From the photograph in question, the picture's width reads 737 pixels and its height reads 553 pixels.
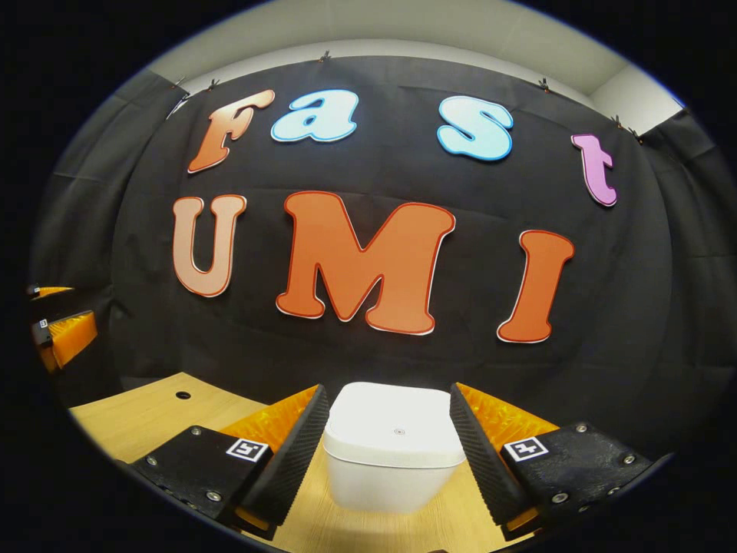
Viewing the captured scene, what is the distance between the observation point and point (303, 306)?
51.2 centimetres

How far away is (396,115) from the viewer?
1.557ft

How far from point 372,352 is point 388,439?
0.911ft

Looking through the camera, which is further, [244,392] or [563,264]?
[244,392]

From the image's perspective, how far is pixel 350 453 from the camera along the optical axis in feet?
0.746

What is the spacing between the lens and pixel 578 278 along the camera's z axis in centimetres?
43.9

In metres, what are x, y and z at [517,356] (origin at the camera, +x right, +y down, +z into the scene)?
(0.345, 0.212, 0.468)

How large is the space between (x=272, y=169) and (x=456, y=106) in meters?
0.496

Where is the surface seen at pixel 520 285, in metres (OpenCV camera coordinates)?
(0.326, 0.020, 0.456)

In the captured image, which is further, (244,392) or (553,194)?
(244,392)

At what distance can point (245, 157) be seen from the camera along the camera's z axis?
1.690 ft

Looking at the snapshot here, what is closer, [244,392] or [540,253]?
[540,253]

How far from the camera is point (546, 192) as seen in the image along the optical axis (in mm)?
439

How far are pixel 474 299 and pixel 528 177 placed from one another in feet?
1.170

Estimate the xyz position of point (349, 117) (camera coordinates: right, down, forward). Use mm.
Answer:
(-56, -446, 487)

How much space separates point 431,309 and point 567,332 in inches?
14.79

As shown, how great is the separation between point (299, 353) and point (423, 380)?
0.290 meters

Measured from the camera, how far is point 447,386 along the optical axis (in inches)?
19.40

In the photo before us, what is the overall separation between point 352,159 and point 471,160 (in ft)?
0.868

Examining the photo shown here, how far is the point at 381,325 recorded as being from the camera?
19.45 inches

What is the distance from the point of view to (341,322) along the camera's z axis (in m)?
0.506
